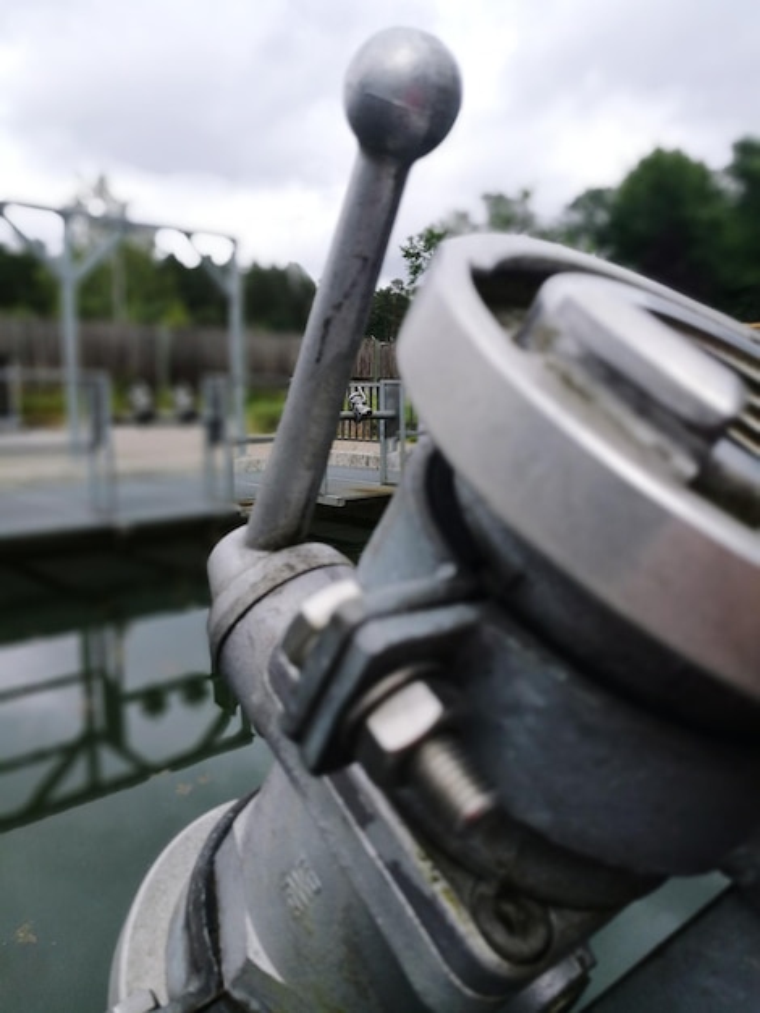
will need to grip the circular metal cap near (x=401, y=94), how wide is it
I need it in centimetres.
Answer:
2.9
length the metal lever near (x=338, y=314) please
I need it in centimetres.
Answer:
13.1
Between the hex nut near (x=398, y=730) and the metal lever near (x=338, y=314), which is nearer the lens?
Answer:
hex nut
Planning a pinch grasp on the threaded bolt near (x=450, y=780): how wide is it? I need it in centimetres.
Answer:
1.0
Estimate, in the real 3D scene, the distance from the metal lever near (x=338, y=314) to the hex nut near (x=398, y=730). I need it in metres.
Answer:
0.117
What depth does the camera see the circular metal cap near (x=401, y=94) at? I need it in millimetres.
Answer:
234
